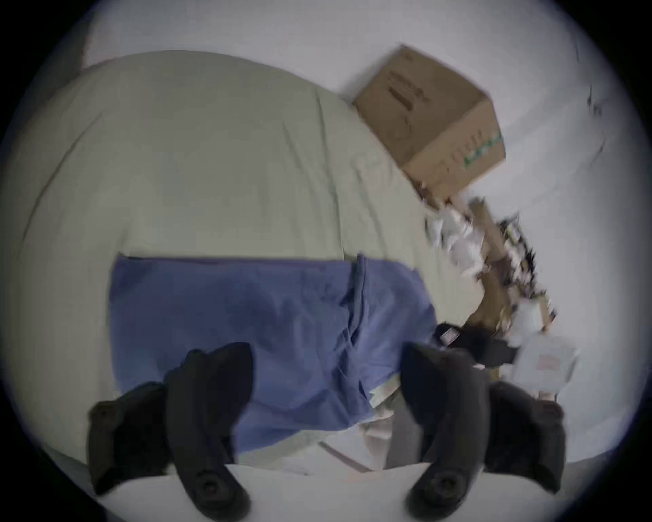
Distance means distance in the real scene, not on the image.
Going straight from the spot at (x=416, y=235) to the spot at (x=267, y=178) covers 38 centimetres.
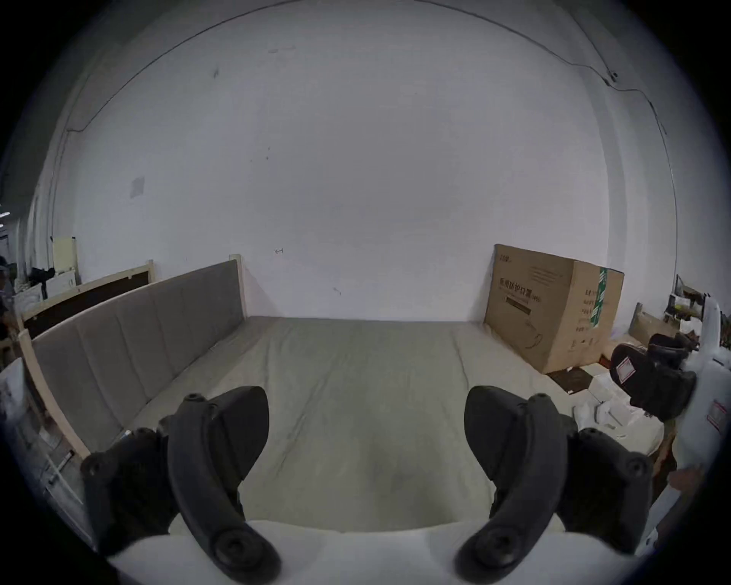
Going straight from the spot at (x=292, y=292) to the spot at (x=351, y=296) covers 34 centimetres.
